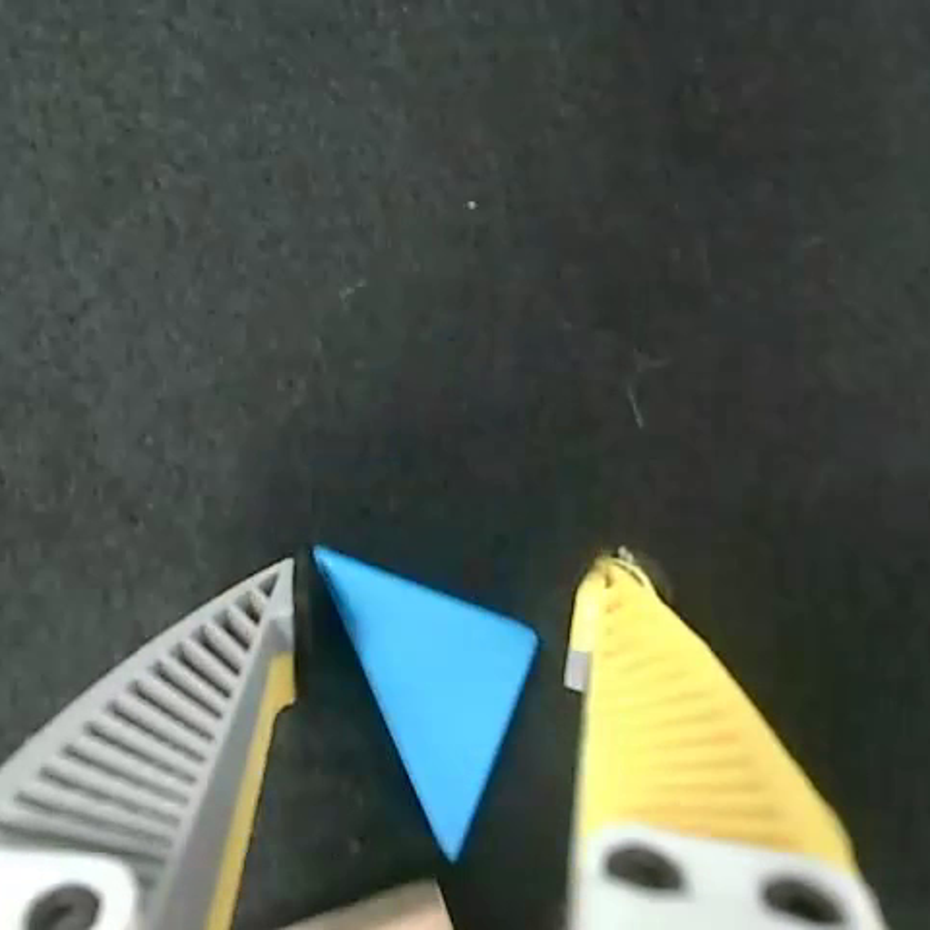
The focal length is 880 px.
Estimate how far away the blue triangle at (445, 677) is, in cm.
12.6
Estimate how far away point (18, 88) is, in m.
0.123
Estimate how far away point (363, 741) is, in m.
0.130
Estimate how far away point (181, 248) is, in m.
0.125
